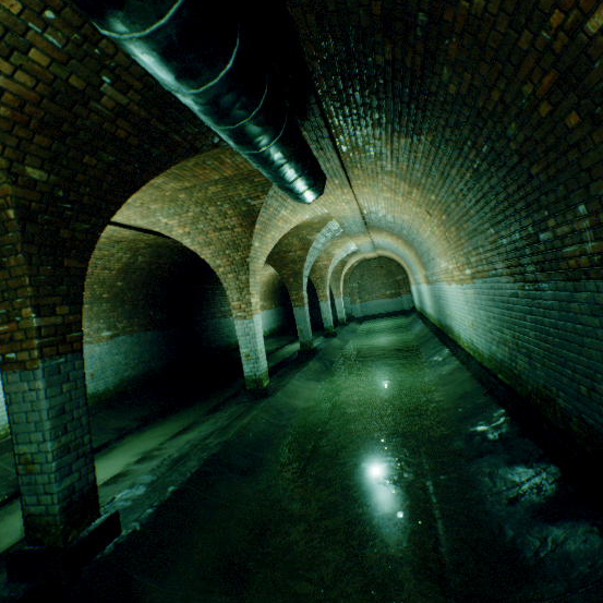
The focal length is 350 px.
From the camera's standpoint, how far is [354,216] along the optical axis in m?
10.4

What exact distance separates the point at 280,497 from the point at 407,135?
490 centimetres

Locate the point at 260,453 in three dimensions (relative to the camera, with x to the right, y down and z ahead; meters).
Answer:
(-0.65, 2.39, 5.69)

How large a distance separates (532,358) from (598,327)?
63.5 inches

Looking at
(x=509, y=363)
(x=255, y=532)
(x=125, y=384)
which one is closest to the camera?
(x=255, y=532)

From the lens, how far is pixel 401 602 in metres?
2.89

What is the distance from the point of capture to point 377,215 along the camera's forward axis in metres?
10.6

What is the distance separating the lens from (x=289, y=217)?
8382mm

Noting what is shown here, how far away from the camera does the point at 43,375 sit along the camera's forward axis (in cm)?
320

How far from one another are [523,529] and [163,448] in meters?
6.02

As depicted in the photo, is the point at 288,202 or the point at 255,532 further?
the point at 288,202

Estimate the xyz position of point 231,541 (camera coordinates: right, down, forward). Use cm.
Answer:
(-72, 248, 378)

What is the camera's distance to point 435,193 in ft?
19.0

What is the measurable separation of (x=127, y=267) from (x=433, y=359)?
9.27 metres

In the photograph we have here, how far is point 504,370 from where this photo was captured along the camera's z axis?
5342 mm

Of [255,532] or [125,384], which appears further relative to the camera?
[125,384]

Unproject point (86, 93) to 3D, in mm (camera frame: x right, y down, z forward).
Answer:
(-1783, -1738, 2837)

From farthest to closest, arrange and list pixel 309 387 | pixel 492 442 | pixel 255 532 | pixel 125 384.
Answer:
1. pixel 125 384
2. pixel 309 387
3. pixel 492 442
4. pixel 255 532

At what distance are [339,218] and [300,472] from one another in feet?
23.9

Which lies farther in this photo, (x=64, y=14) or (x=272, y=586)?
(x=272, y=586)

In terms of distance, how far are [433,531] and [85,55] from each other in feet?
16.6

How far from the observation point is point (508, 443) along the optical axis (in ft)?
14.1

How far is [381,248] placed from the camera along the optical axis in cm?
1993
